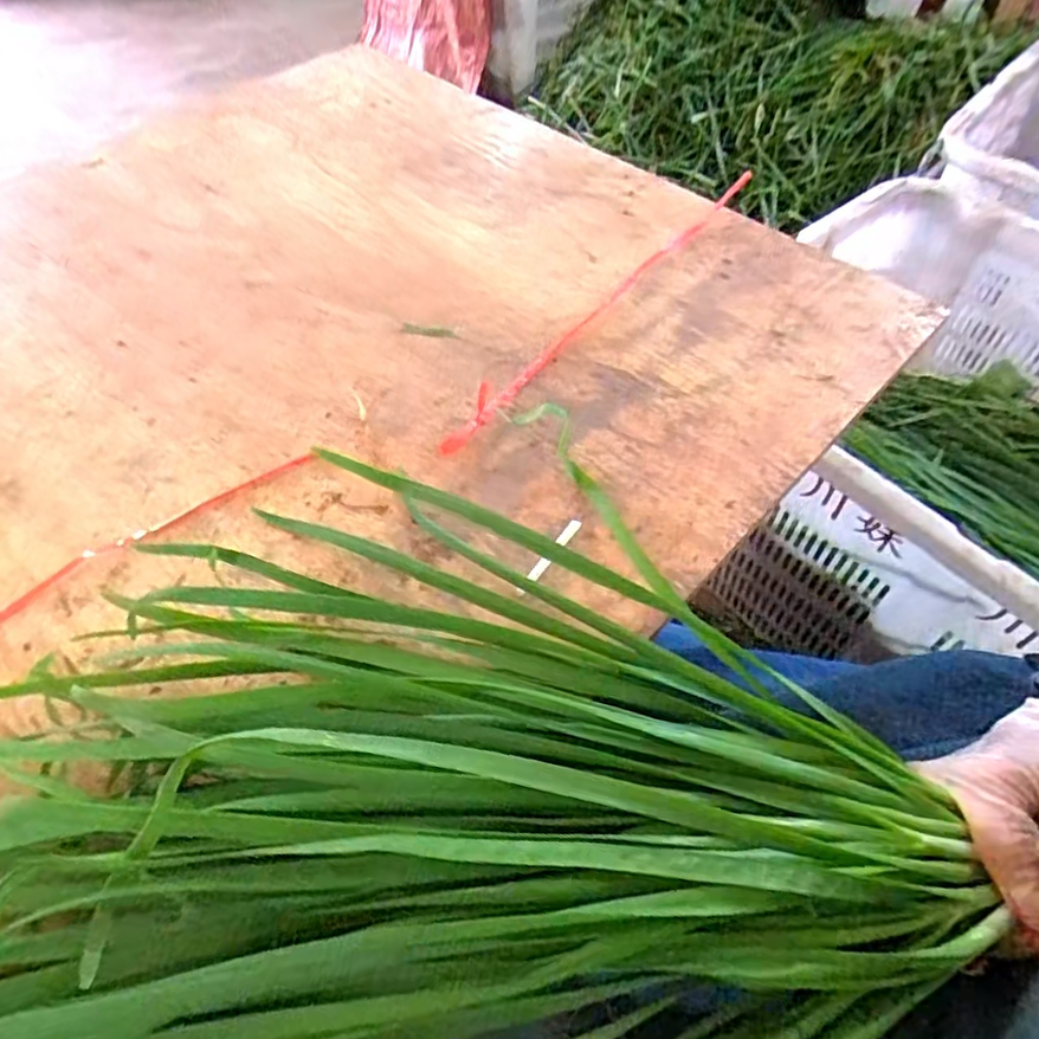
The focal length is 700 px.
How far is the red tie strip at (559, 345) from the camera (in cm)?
46.1
